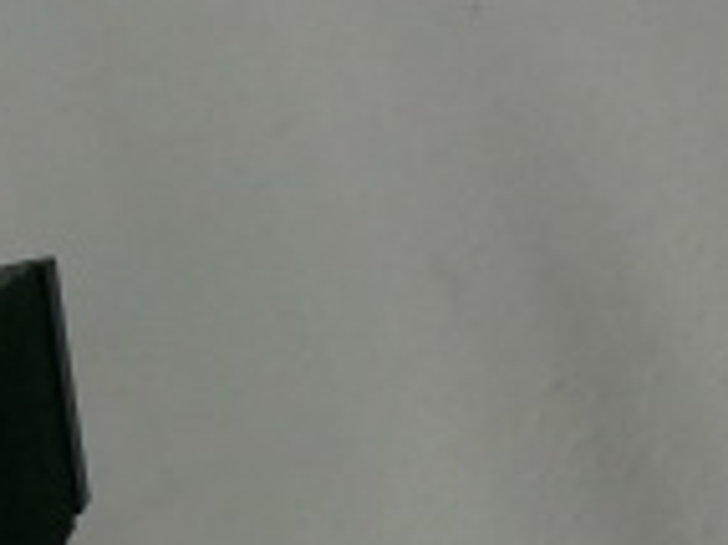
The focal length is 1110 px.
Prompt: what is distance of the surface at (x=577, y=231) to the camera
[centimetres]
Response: 22.7 cm

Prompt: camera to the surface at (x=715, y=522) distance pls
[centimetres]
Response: 21.5 cm

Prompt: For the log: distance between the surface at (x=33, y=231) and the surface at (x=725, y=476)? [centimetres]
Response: 15.6 cm

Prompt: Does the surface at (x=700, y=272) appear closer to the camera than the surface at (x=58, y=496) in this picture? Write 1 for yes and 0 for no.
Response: 0

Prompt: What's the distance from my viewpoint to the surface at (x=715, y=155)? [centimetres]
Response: 22.3 cm

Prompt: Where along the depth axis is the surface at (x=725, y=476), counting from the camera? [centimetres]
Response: 21.5 cm

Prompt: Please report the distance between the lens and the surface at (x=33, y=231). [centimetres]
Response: 24.9 cm

